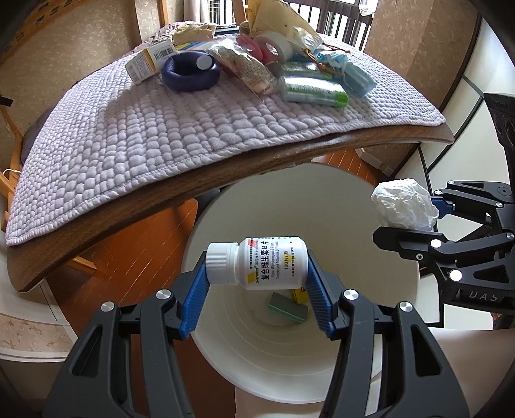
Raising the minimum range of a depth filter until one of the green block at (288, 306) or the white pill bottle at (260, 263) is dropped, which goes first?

The white pill bottle

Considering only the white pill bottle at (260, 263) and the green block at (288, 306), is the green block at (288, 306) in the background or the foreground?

The background

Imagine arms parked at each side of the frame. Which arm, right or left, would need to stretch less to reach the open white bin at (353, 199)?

Right

